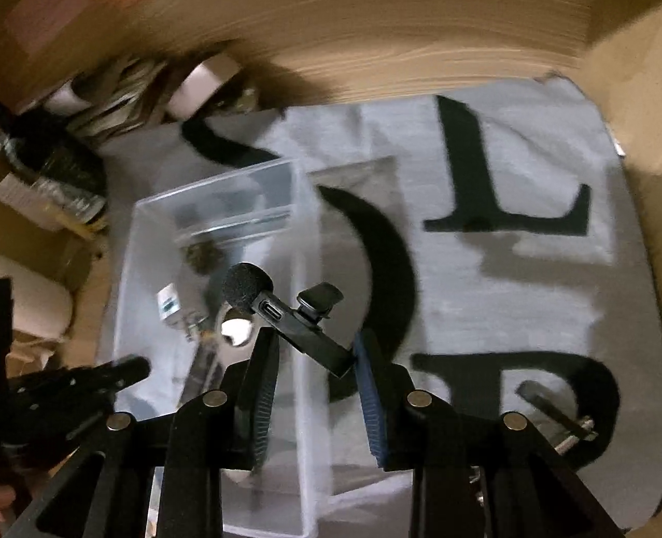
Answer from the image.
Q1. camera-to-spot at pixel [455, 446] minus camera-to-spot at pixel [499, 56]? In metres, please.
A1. -0.213 m

